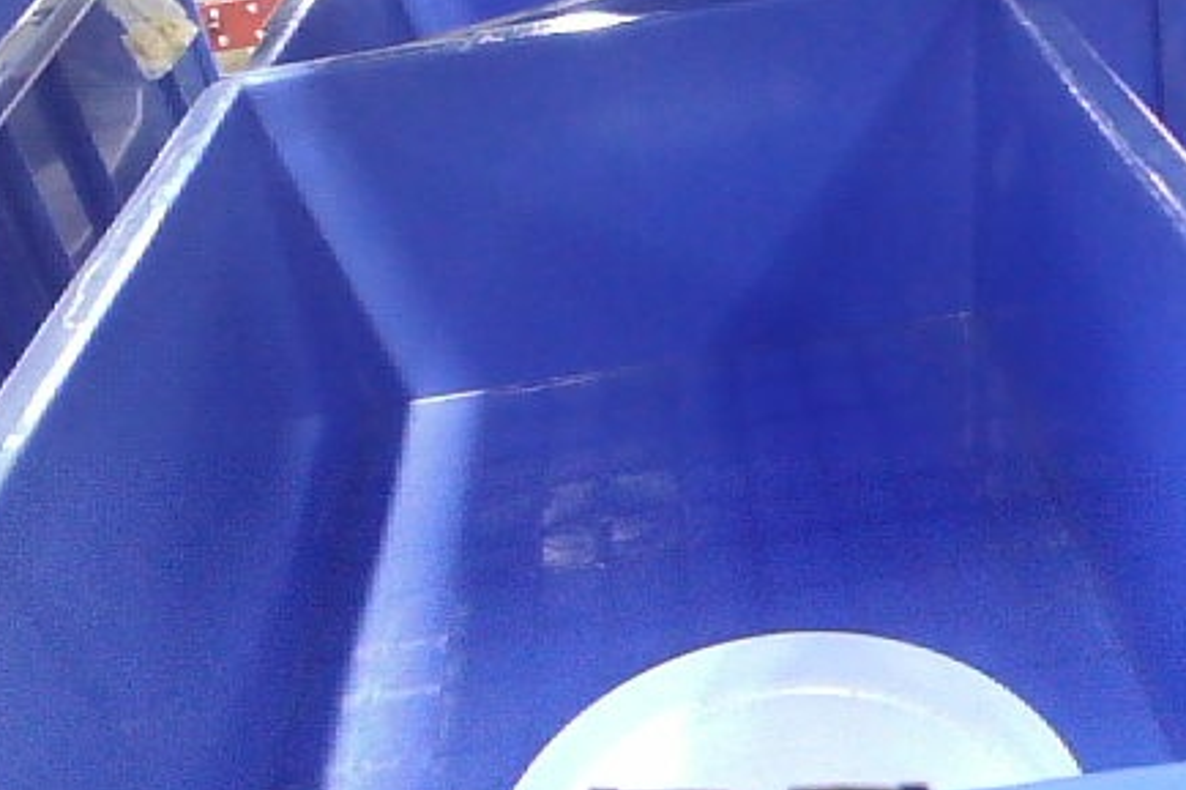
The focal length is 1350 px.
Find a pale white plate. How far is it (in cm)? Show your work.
Location: (755, 720)
Edges: (532, 765), (1007, 691)
Size in pixels = sqrt((1007 - 532)**2 + (765 - 691)**2) = 481 px
Actual size ~ 14.5 cm
Depth = focal length * actual size / size in pixels = 1350 * 14.5 / 481 = 40.7 cm
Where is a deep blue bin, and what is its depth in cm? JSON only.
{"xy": [638, 343], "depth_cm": 67.7}
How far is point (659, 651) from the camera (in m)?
0.516
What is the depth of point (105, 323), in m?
0.431
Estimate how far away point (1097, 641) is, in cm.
48.2
